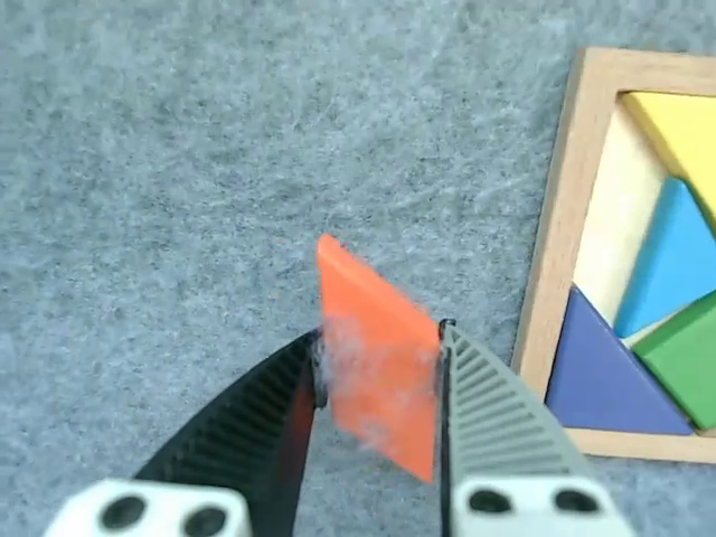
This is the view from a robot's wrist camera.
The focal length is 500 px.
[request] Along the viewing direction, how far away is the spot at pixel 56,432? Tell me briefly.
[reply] Looks like 0.180 m.
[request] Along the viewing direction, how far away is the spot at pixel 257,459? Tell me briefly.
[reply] Looks like 0.089 m.
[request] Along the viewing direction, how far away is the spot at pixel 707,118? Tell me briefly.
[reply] Looks like 0.132 m.
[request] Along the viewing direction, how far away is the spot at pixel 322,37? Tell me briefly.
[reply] Looks like 0.137 m.
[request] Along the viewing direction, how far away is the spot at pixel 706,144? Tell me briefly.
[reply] Looks like 0.134 m.
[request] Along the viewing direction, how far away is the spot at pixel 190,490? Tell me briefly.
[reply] Looks like 0.076 m.
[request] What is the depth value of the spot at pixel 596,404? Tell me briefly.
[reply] 0.160 m from the camera.
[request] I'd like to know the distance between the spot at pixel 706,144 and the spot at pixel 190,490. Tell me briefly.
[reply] Best guess: 0.146 m.
